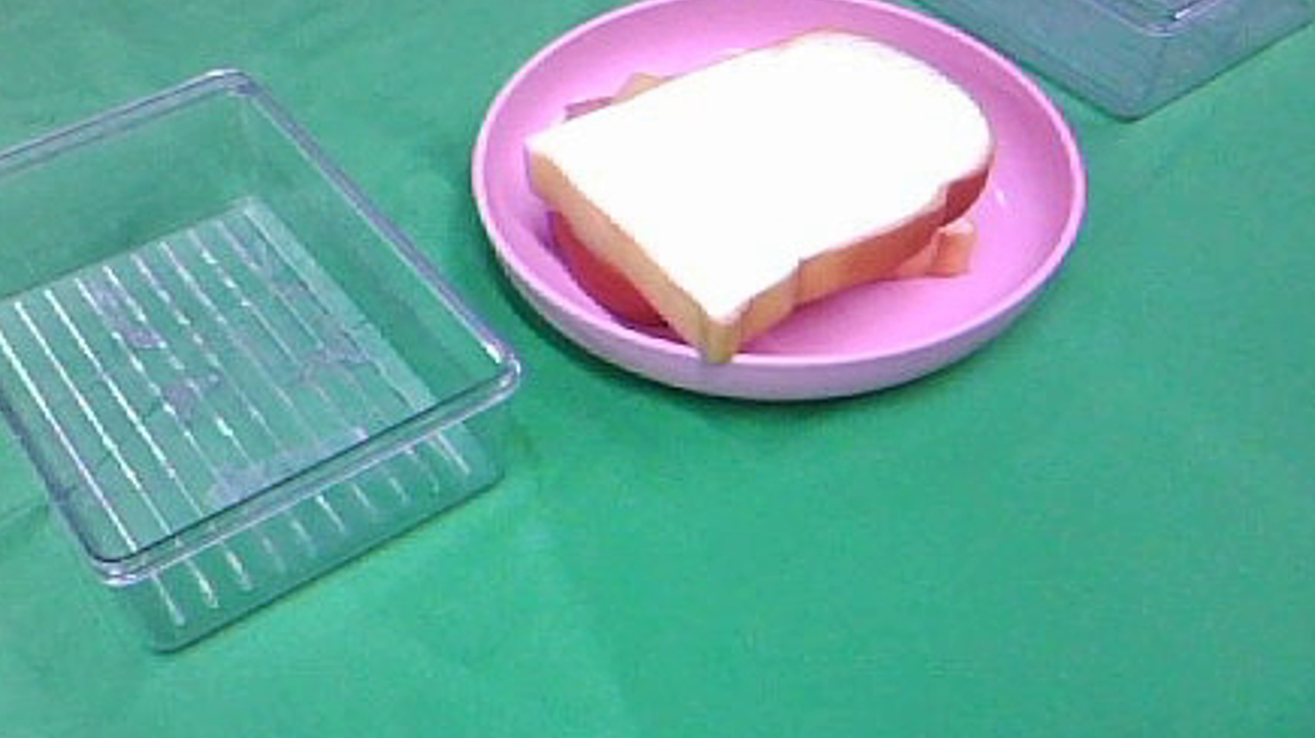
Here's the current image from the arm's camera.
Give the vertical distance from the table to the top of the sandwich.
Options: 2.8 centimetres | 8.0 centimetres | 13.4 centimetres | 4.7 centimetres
4.7 centimetres
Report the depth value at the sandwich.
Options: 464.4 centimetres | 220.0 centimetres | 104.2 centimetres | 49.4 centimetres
49.4 centimetres
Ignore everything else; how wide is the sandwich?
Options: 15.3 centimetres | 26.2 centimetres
15.3 centimetres
